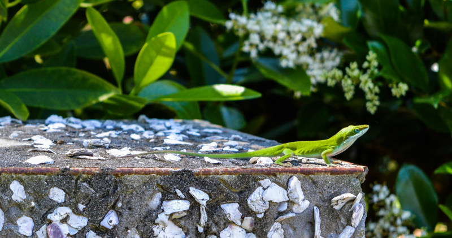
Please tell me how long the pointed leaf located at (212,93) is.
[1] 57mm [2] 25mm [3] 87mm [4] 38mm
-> 3
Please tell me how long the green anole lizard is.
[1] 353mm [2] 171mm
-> 2
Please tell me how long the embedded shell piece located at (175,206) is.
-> 17mm.
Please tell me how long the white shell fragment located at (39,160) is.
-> 19mm.
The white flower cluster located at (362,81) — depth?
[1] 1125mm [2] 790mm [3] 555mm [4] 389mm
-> 3
